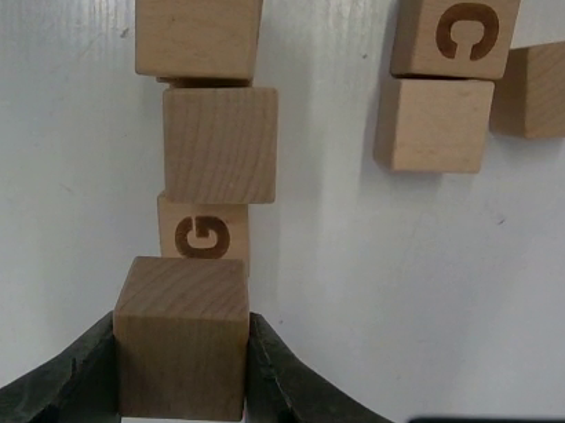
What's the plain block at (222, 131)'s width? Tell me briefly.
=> The plain block at (222, 131) measures 2.9 cm across.
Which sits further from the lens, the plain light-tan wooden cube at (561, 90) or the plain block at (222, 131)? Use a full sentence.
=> Between the plain block at (222, 131) and the plain light-tan wooden cube at (561, 90), the greater distance from the camera belongs to the plain light-tan wooden cube.
